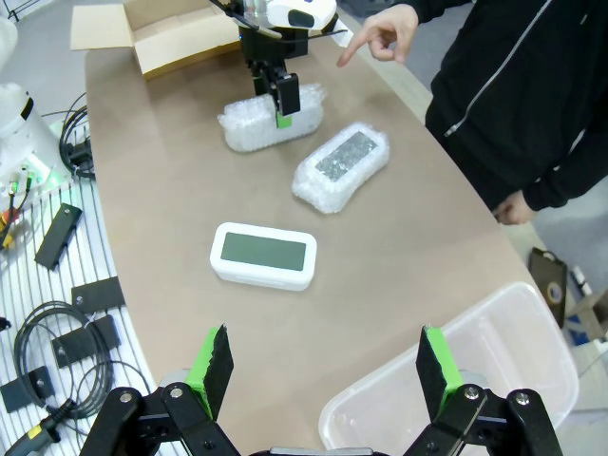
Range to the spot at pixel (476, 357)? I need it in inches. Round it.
18 in
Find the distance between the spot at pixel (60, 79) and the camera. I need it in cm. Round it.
158 cm
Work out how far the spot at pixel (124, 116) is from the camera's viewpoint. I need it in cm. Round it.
59 cm
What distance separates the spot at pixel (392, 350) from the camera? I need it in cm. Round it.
45 cm
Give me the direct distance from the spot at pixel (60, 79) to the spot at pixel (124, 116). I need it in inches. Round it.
66 in
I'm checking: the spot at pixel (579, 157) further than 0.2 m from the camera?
yep
